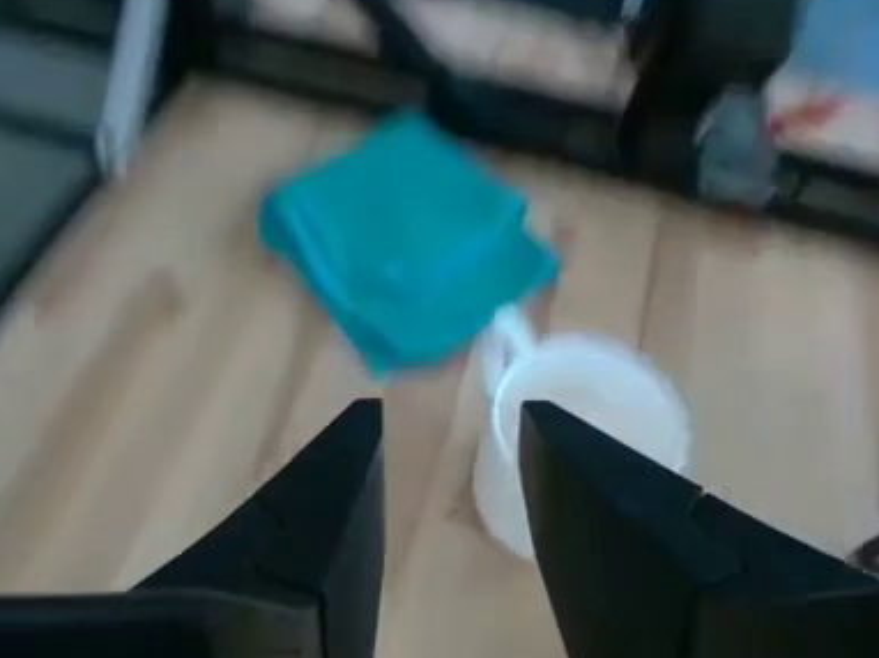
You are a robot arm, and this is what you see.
I'm aiming for the white mug seen at [574, 371]: left or right from here?
Answer: I'm going with right.
How far forward is the white mug seen at [574, 371], measured from the fingertips along where the gripper points, in meters?
Answer: 0.223 metres ahead.
State the lateral offset of the teal cloth seen at [394, 226] with respect to the gripper tips. Report lengths in meters.
Answer: Looks like 0.013 metres left.
Question for the scene: gripper goes 0.25 metres ahead in its facing direction — is the teal cloth seen at [394, 226] still beyond it? Return a boolean.
Answer: True
